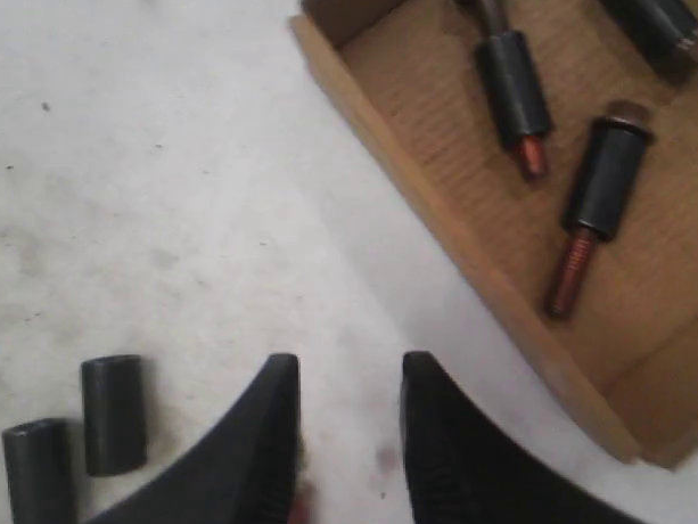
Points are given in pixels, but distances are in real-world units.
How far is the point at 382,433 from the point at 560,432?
6.0cm

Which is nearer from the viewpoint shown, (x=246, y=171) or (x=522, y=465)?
(x=522, y=465)

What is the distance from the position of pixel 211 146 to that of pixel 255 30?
45 mm

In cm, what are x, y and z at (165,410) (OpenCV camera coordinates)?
(-6.0, 4.9, 18.7)

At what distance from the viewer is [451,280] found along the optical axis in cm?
19.3

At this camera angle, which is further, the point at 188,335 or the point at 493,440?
the point at 188,335

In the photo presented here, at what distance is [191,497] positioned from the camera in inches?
2.71

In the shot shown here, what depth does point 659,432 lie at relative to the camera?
0.16 metres

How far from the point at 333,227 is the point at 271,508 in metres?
0.12

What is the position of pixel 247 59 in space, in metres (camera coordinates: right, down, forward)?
(-0.036, -0.072, 0.197)

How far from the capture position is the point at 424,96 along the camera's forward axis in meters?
0.20

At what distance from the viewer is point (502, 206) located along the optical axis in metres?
0.19

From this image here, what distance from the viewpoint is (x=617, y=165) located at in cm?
18.1

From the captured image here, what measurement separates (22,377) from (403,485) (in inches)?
5.12

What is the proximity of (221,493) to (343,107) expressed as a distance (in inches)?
5.41

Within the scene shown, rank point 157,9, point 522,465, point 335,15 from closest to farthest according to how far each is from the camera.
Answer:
point 522,465 → point 335,15 → point 157,9

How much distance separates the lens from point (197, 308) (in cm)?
19.0

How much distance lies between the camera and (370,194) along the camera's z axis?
194mm

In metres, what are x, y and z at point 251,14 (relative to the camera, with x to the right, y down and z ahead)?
(-0.035, -0.089, 0.198)

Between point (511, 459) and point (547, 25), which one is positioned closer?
point (511, 459)

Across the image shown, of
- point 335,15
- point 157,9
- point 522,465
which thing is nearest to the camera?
point 522,465

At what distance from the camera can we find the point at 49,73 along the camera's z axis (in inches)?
7.66

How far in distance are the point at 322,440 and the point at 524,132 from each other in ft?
0.40
